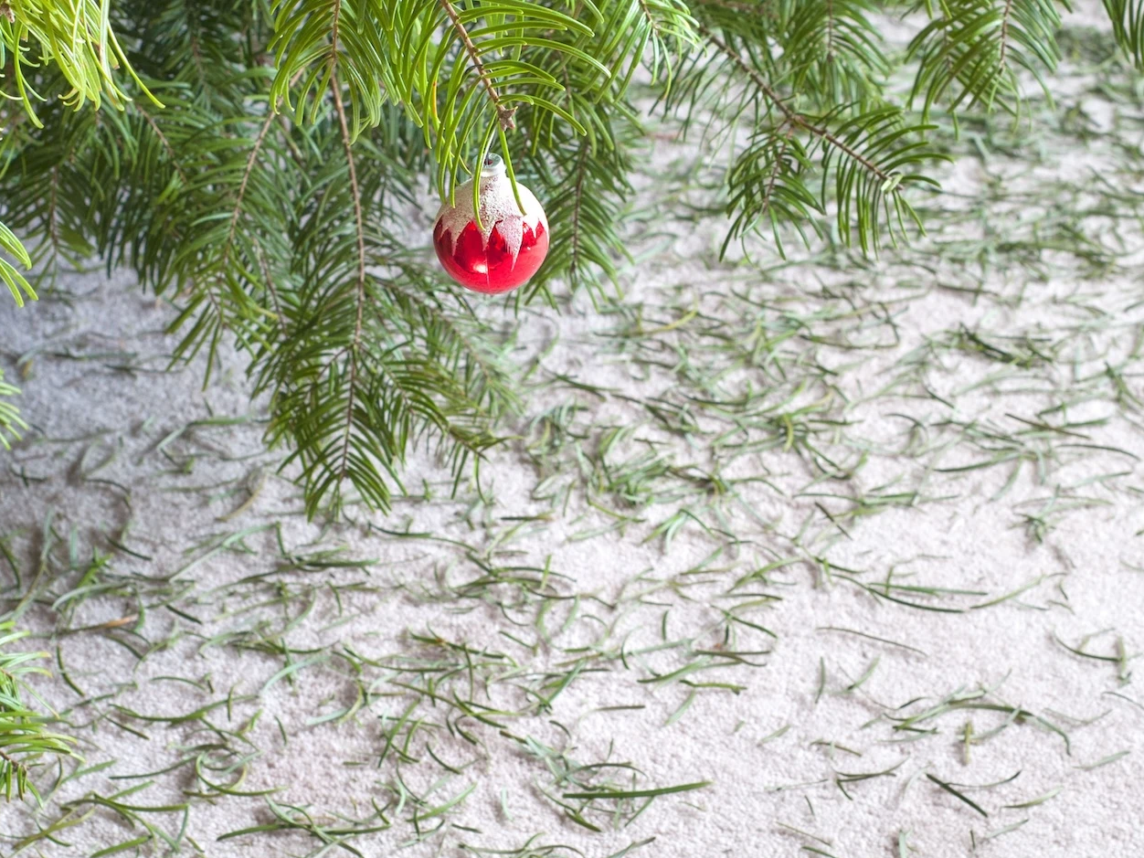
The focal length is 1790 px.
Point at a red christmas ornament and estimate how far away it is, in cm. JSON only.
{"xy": [496, 242], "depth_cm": 71.0}
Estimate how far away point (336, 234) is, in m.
0.870
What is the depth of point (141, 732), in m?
0.962
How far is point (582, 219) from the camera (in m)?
0.826
